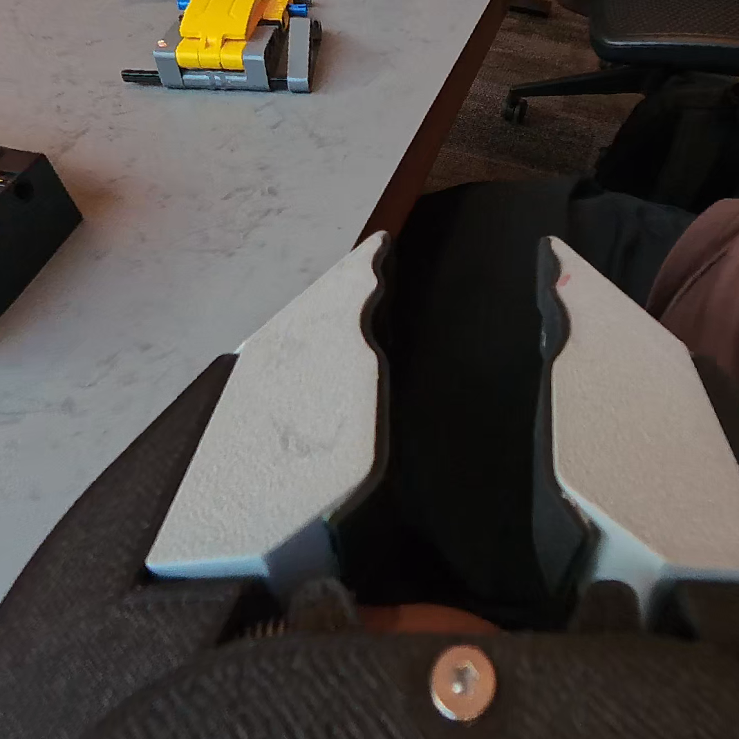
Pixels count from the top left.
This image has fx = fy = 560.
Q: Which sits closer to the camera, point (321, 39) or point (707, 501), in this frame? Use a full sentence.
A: Comparing point (321, 39) and point (707, 501), the smaller distance from the camera belongs to point (707, 501).
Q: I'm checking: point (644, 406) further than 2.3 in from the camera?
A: yep
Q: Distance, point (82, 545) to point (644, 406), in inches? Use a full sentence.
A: Measured point to point, point (82, 545) and point (644, 406) are 2.9 in apart.
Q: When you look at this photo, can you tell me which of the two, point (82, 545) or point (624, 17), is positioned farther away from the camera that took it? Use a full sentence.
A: Depth comparison of point (82, 545) and point (624, 17): the farther is point (624, 17).
